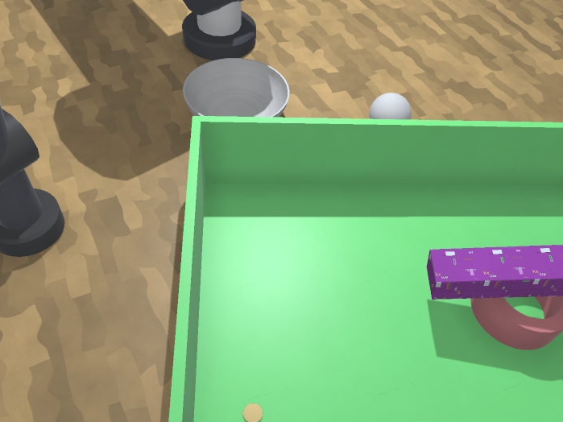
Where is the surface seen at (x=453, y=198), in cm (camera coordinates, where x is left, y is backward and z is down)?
(-25.5, -75.8, -1.8)

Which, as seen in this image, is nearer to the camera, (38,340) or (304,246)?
(38,340)

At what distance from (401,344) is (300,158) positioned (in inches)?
11.10

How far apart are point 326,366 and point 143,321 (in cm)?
22.1

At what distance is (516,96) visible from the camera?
93.3 cm

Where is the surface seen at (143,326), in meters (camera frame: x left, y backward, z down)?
(0.162, -0.600, 0.136)

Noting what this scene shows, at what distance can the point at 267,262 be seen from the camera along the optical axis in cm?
66.5

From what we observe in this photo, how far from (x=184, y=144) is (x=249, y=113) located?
12.5 centimetres

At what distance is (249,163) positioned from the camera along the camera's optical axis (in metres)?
0.72

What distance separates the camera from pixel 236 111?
846 mm

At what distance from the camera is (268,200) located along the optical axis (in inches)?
28.79

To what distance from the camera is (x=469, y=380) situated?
582 mm

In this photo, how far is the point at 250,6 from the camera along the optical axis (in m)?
1.06

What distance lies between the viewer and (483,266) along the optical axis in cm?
57.9

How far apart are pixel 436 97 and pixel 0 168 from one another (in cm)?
70.2

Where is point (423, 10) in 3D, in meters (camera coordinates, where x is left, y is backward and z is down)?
(-0.304, -1.101, -0.431)

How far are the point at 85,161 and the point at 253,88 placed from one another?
297 mm

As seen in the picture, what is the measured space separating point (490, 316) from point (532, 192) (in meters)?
0.27

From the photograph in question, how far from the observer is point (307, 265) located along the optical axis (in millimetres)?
666
